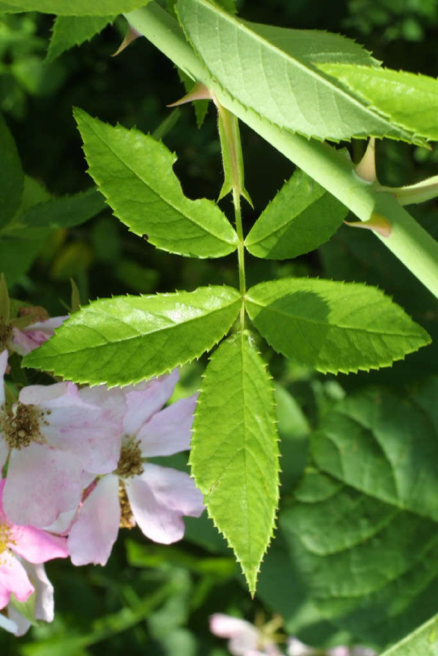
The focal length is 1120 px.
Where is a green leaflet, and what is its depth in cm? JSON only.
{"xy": [237, 450], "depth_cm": 19.8}
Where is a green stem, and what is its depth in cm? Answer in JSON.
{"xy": [240, 254], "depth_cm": 21.2}
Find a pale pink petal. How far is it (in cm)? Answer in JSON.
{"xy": [79, 425], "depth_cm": 22.3}
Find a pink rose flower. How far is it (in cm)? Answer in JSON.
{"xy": [141, 476], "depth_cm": 25.2}
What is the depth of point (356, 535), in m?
0.336
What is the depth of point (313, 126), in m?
0.187
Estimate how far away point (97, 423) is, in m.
0.219
